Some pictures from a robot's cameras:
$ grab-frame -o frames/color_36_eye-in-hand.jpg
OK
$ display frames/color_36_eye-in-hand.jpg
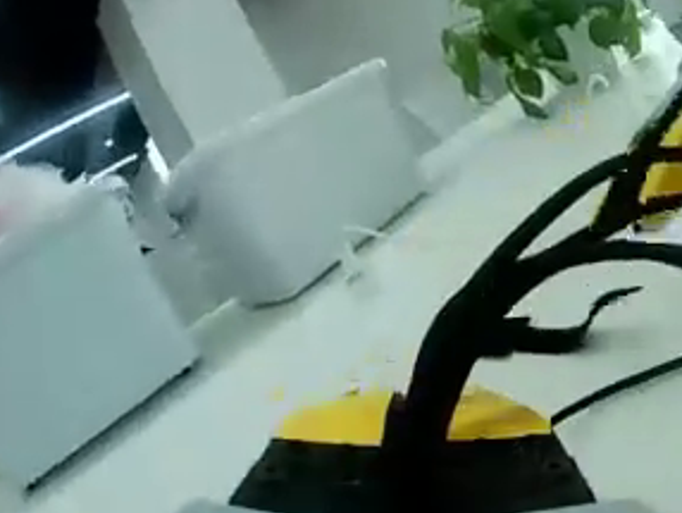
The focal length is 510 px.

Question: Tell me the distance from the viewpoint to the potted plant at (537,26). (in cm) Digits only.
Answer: 74

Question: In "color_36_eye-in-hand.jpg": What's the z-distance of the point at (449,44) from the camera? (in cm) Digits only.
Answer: 92

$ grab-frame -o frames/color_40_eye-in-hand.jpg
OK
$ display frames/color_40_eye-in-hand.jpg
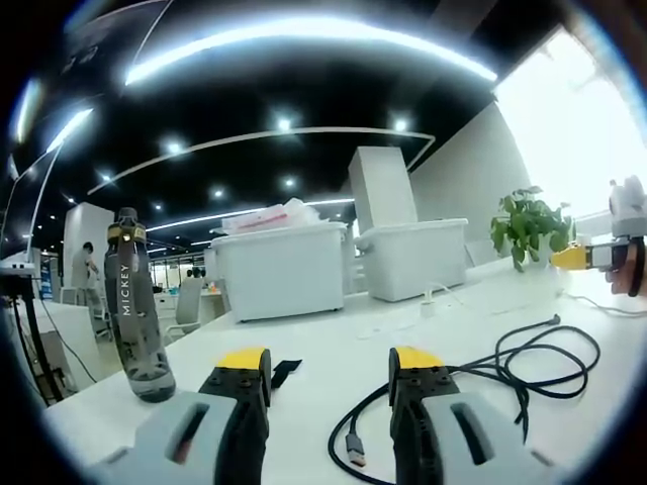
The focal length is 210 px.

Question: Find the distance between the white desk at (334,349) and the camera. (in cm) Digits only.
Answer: 34

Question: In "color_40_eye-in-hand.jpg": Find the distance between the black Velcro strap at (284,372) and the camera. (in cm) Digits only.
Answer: 26

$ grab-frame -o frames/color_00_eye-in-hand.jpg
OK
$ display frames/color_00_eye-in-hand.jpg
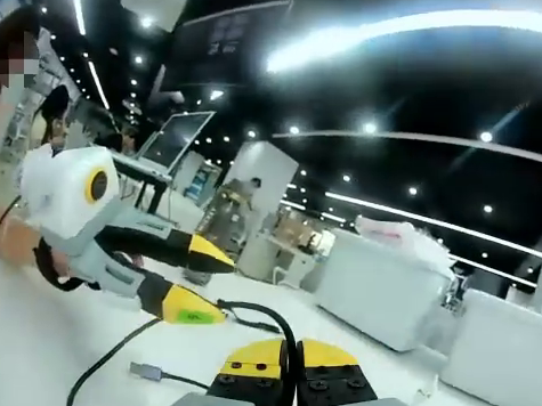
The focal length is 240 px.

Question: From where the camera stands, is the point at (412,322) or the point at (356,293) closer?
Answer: point at (412,322)

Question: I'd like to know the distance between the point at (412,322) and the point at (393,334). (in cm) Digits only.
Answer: 7

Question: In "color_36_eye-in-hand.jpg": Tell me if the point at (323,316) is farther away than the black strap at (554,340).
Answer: yes

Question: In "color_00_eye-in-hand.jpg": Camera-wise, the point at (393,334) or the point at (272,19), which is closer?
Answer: point at (393,334)

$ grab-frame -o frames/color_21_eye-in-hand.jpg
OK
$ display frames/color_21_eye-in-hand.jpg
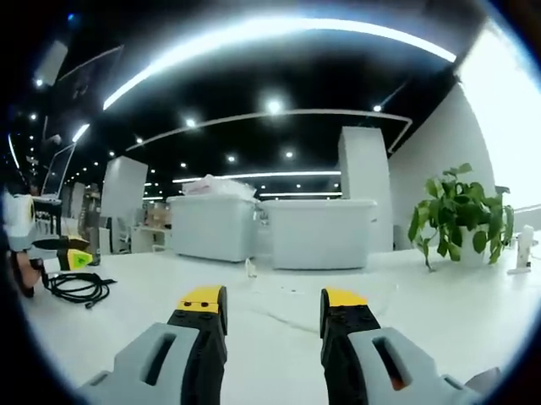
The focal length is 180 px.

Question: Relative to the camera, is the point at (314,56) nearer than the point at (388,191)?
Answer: yes

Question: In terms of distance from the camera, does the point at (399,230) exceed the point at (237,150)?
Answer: no

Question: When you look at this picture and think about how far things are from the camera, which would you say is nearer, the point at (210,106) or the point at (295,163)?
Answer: point at (210,106)

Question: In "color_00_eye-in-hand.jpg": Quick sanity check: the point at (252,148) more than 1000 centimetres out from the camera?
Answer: no

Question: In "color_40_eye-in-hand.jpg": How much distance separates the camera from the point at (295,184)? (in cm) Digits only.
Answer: 436

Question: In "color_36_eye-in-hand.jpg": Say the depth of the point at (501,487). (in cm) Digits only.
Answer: 7

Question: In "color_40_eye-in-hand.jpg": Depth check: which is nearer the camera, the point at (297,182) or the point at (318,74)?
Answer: point at (318,74)

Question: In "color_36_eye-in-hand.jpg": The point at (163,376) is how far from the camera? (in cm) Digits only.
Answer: 65

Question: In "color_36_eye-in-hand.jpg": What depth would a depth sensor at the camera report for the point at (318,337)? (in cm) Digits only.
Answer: 52

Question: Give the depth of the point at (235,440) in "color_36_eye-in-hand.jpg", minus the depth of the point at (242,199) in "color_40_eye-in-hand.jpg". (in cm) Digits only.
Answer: -410

